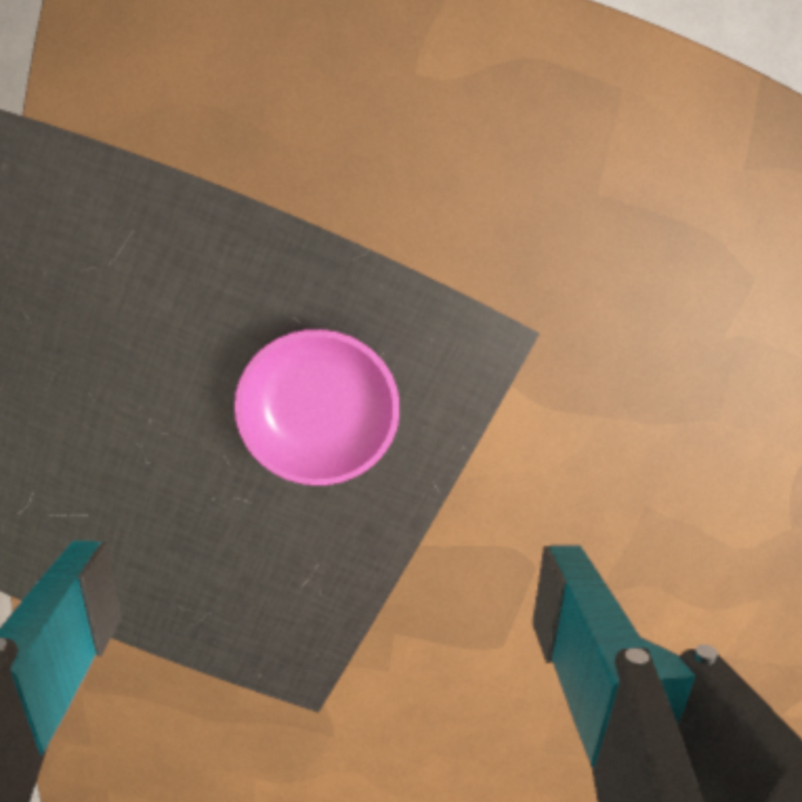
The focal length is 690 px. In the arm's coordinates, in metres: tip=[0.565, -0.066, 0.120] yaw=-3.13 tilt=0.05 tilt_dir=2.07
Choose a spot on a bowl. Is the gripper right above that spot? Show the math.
Bowl: at (318, 408)
Spot straight below the gripper: (334, 380)
Error right in the picture ≈ -0.008 m
Error up in the picture ≈ -0.014 m
Picture right, in the arm's axes = (cos(yaw), sin(yaw)) = (cos(-3.13), sin(-3.13)) = (-1.000, -0.012)
Picture up, in the arm's axes = (-sin(yaw), cos(yaw)) = (0.012, -1.000)
Move = error right × picture right + error up × picture up = -0.008 × (-1.000, -0.012) + (-0.014) × (0.012, -1.000) = (0.008, 0.014) m
Goal = tip + move = (0.565, -0.066) + (0.008, 0.014) = (0.573, -0.052) m
Length of the move = √(0.008² + 0.014²) = 0.016 m
Lined up (within 0.02 m)? 0.016 < 0.02, so yes
